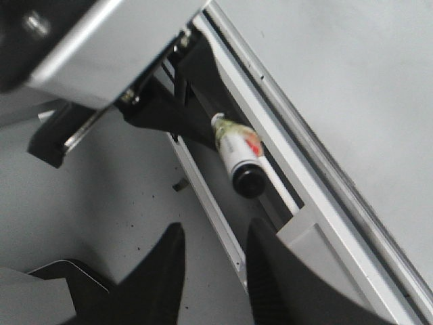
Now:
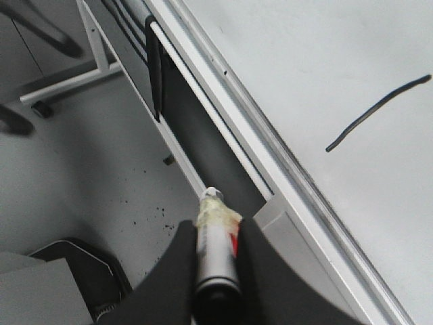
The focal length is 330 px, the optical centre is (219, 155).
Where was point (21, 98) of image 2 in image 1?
[39, 115]
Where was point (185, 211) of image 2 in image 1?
[191, 240]
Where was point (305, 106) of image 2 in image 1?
[352, 101]
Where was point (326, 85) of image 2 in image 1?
[380, 75]
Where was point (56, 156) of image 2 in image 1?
[66, 175]
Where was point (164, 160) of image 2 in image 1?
[174, 186]
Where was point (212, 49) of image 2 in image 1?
[250, 54]
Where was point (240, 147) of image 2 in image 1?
[267, 158]
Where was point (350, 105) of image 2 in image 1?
[407, 93]
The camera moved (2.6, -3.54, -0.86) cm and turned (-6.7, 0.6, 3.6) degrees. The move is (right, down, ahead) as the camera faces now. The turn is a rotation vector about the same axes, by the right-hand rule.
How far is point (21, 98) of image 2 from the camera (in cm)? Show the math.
Match in image 1: (39, 115)
Lens distortion: small
Corrected for the turn = (39, 115) rotated by (6.7, -0.6, -3.6) degrees = (27, 87)
Shift in y = 87 - 98 = -11 px
Pixels from centre = 87 - 155 = -68 px
Depth = (focal length * move down - pixels from centre * move ahead) / shift = (330 * (-3.54) - (-68) * (-0.86)) / (-11) = (-1168.2 - 58.48) / (-11) = -1226.68 / (-11) = 111.5 cm
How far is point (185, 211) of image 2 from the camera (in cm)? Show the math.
Match in image 1: (191, 240)
Lens distortion: small
Corrected for the turn = (191, 240) rotated by (6.7, -0.6, -3.6) degrees = (192, 202)
Shift in y = 202 - 211 = -9 px, too small to triangulate
Depth ~ 112.4 cm
